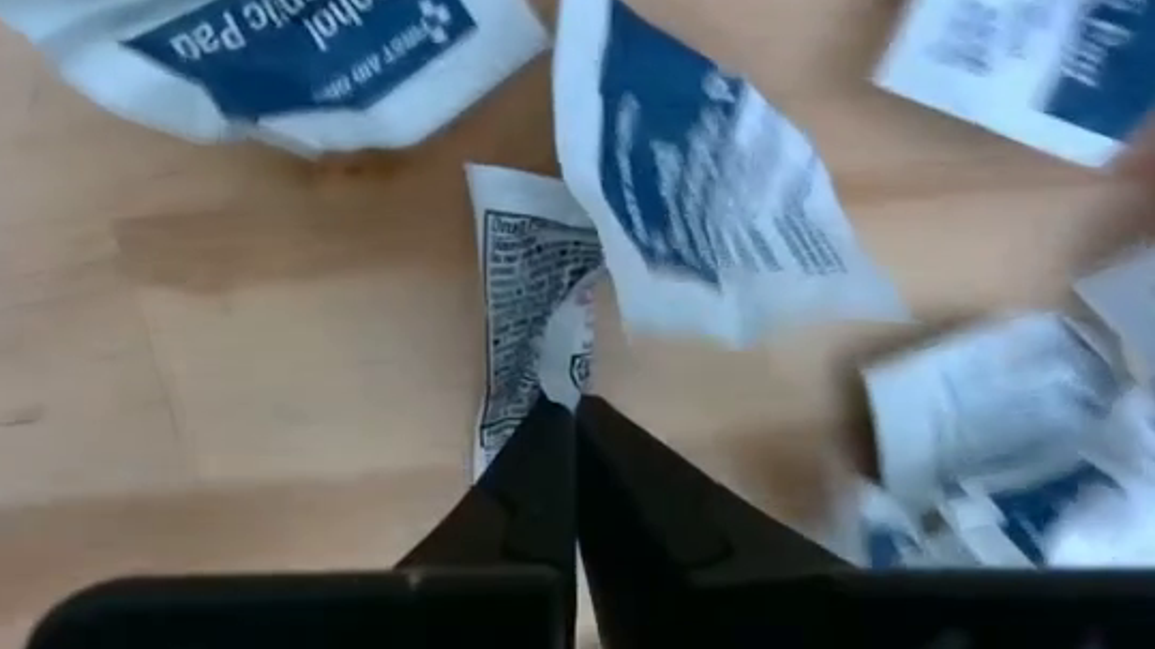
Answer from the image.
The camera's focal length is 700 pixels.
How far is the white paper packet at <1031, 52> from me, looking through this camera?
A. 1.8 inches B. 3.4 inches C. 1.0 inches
B

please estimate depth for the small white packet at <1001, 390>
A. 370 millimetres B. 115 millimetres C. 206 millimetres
B

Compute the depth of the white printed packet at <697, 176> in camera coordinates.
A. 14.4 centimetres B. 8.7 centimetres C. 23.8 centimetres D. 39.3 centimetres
B

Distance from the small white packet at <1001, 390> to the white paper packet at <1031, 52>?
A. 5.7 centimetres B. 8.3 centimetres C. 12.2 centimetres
A

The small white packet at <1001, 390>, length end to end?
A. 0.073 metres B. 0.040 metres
B

